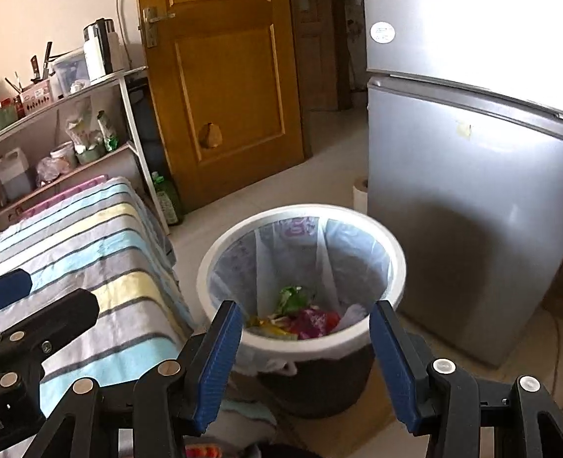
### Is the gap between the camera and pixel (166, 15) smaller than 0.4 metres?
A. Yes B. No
B

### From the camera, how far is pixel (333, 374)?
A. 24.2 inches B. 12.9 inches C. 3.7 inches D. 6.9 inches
B

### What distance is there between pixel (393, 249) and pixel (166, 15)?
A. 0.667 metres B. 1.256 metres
B

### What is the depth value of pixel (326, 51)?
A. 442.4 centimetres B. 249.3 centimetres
B

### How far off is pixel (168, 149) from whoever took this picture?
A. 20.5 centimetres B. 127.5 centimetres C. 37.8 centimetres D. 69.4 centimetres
B

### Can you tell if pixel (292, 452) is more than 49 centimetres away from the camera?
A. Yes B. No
B

